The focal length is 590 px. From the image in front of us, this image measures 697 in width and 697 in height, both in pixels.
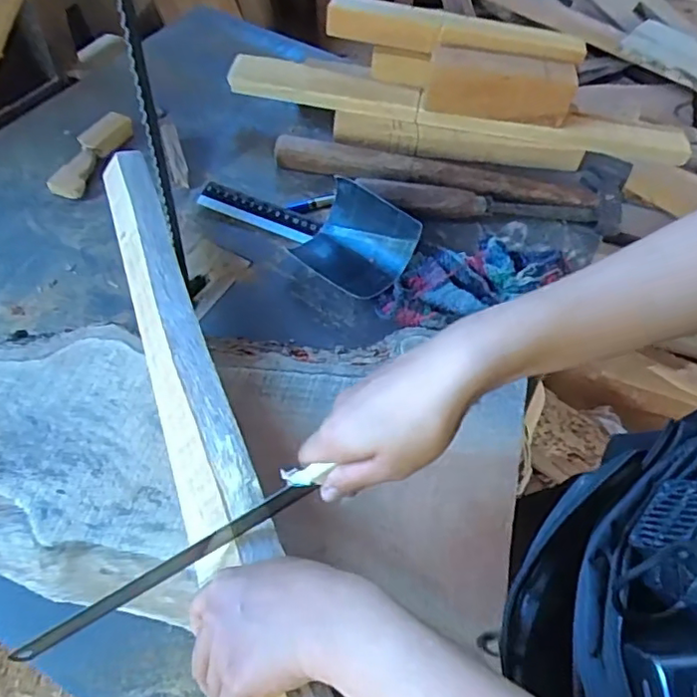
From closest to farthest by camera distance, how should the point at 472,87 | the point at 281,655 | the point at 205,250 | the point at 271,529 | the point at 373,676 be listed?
the point at 373,676 → the point at 281,655 → the point at 271,529 → the point at 205,250 → the point at 472,87

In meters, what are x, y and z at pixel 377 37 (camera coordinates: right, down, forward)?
(0.033, -0.350, 0.667)

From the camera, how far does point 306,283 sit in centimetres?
57.3

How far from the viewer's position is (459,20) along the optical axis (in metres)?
0.667

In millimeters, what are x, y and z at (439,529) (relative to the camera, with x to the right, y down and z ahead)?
(65, 130, 425)

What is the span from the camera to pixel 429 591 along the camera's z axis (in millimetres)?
398

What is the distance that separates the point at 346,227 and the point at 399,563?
327mm

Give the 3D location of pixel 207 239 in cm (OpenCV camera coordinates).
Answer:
(-14.2, -11.0, 60.0)

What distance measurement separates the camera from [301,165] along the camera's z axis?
2.169 feet

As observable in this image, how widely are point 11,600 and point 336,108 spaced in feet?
1.900

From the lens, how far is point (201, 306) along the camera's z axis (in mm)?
555

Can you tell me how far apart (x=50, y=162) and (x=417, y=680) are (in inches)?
25.68

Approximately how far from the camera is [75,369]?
0.467m

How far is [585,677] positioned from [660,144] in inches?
24.08

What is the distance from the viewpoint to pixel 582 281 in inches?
11.39

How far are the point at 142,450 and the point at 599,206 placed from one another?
0.528 meters

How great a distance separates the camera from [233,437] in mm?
391

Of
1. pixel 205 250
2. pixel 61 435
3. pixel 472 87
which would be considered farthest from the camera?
pixel 472 87

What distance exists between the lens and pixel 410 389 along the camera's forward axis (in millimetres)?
293

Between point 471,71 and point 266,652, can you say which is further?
point 471,71

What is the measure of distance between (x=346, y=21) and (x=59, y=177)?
0.353 metres

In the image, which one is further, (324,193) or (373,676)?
(324,193)
